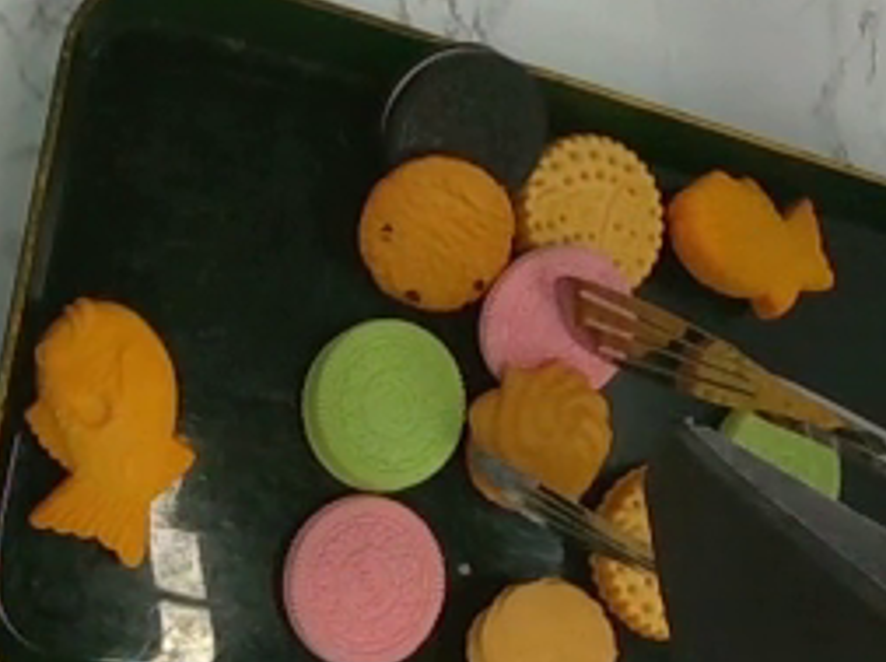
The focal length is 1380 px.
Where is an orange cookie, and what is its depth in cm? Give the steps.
Pixel: (439, 218)
Edges: (403, 298), (469, 166)
Apparent size = sqrt((469 - 403)^2 + (298 - 166)^2) = 148 px
Actual size ≈ 3.8 cm
Depth = focal length * actual size / apparent size = 1380 * 3.8 / 148 = 35.4 cm
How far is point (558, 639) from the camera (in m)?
0.363
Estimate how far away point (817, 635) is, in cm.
10.4
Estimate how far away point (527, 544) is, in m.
0.381
